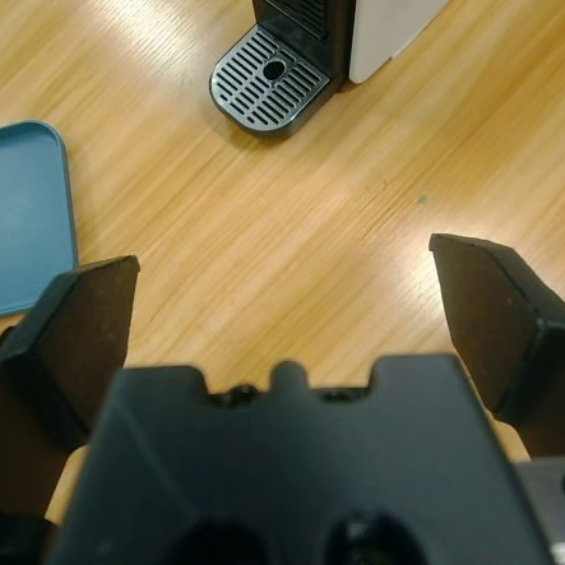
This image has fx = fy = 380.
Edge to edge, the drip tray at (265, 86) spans 8.5 centimetres.
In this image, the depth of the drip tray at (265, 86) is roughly 30.5 centimetres.
